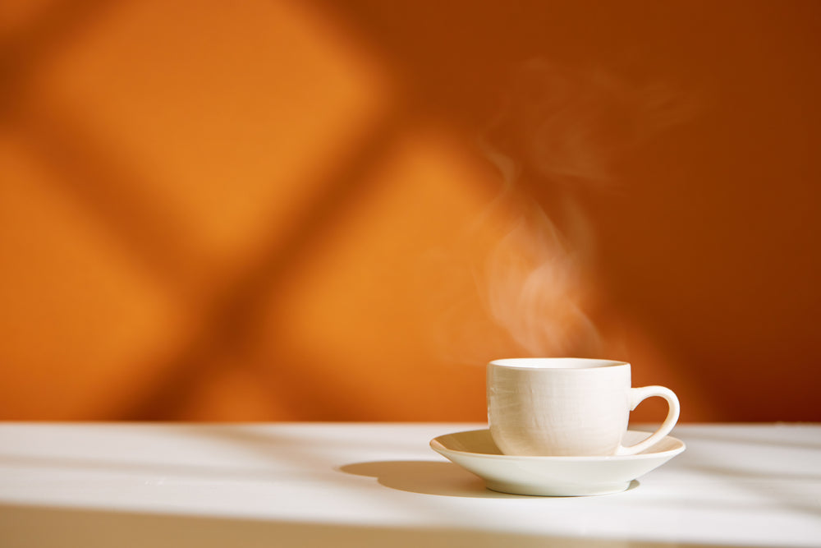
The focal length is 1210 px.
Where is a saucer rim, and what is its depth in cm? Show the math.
Location: (562, 458)
Edges: (432, 448), (683, 450)
Apparent span = sqrt((683 - 432)**2 + (450 - 448)**2) = 251 px
Physical span ~ 14.1 cm
Depth = focal length * physical span / apparent span = 1210 * 14.1 / 251 = 68.0 cm
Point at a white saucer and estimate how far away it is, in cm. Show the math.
Location: (553, 468)
Edges: (430, 446), (681, 451)
Apparent span = sqrt((681 - 430)**2 + (451 - 446)**2) = 251 px
Physical span ~ 14.0 cm
Depth = focal length * physical span / apparent span = 1210 * 14.0 / 251 = 67.5 cm
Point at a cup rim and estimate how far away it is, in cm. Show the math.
Location: (557, 362)
Edges: (488, 364), (629, 364)
Apparent span = 629 - 488 = 141 px
Physical span ~ 8.6 cm
Depth = focal length * physical span / apparent span = 1210 * 8.6 / 141 = 73.8 cm
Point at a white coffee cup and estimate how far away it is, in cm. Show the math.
Location: (567, 406)
Edges: (488, 402), (677, 412)
Apparent span = sqrt((677 - 488)**2 + (412 - 402)**2) = 189 px
Physical span ~ 10.5 cm
Depth = focal length * physical span / apparent span = 1210 * 10.5 / 189 = 67.2 cm
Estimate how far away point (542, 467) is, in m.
0.66
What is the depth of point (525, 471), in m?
0.67
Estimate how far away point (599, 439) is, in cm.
67.9
